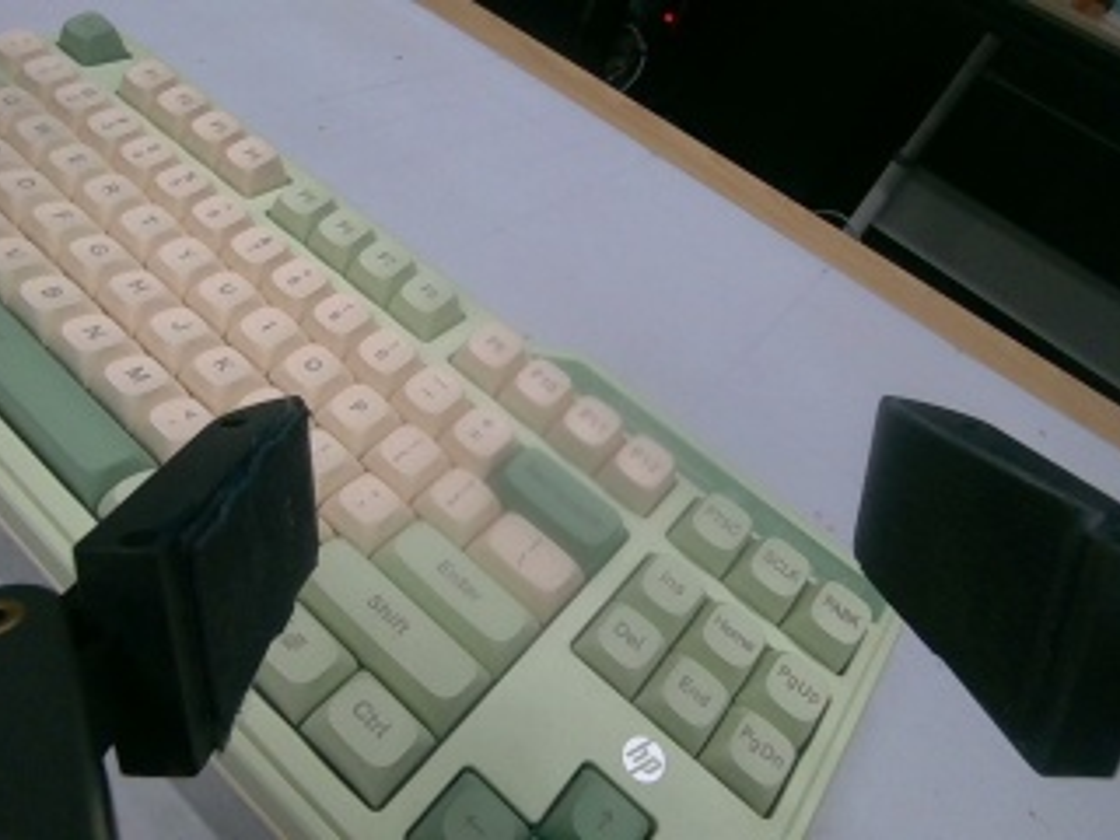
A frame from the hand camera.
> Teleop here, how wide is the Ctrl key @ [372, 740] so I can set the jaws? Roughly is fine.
2 centimetres
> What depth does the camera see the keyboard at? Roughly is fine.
18 centimetres
